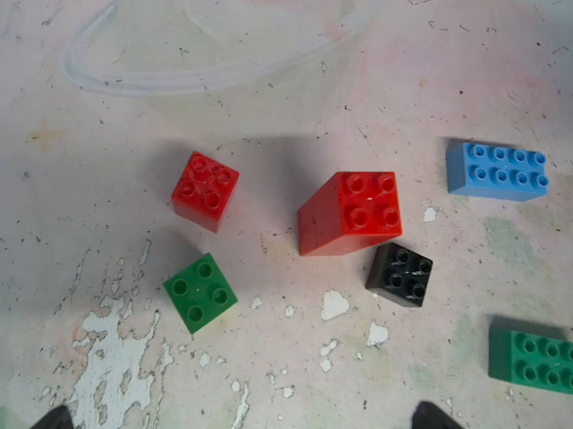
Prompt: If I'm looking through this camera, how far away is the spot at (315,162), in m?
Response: approximately 0.263 m

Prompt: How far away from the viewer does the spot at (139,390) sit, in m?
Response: approximately 0.206 m

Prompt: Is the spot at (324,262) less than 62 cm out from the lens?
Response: yes

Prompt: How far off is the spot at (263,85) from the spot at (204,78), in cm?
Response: approximately 4.5 cm

